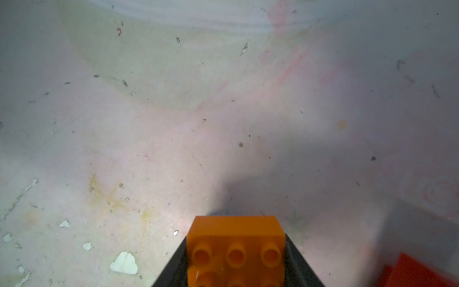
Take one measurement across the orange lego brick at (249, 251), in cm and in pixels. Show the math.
Real size ≈ 4.1 cm
Edge pixels: (186, 251), (284, 251)
Apparent size = 284 - 186 = 98 px
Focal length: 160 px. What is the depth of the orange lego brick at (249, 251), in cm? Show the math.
Depth = focal length * real size / apparent size = 160 * 4.1 / 98 = 6.7 cm
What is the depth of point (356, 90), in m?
0.113
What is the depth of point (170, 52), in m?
0.115
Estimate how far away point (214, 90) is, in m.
0.116
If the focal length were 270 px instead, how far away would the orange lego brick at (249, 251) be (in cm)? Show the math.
Depth = focal length * real size / apparent size = 270 * 4.1 / 98 = 11.3 cm
